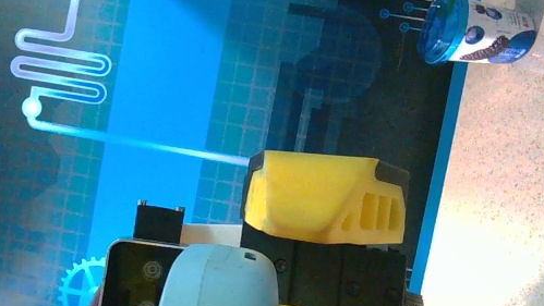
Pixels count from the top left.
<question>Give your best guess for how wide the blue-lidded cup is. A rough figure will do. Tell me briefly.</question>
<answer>Measured across, the blue-lidded cup comes to 76mm.</answer>
